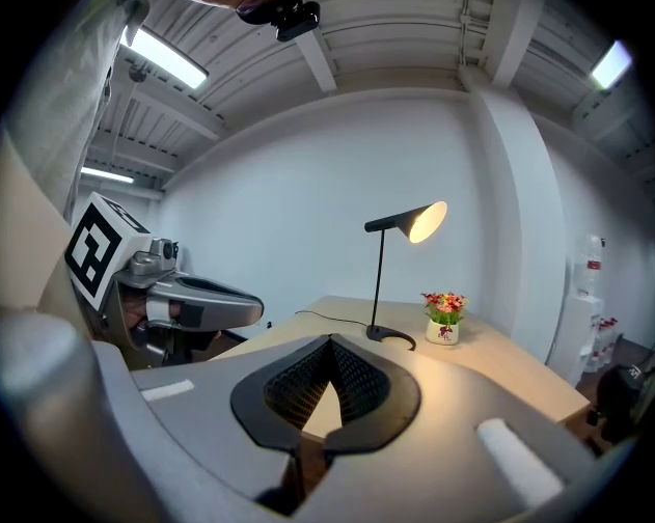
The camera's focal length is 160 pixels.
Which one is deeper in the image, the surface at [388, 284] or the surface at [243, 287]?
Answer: the surface at [243, 287]
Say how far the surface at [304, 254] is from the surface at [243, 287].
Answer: roughly 31.6 inches
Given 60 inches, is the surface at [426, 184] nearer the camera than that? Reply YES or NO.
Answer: YES
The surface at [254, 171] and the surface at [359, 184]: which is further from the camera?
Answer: the surface at [254, 171]
